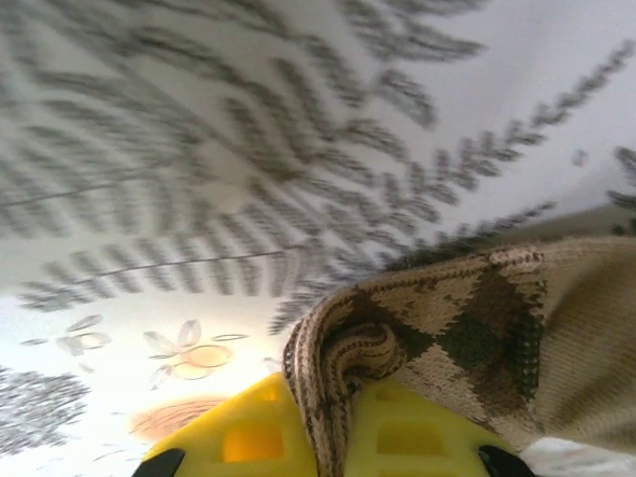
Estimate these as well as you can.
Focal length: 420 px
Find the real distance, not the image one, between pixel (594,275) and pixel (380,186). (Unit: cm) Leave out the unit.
4.7
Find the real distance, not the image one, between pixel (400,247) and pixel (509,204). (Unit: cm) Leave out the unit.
2.1
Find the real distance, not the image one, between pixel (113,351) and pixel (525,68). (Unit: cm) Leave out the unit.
9.1
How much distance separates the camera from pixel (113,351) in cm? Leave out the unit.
8.9
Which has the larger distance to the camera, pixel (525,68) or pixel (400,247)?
pixel (400,247)
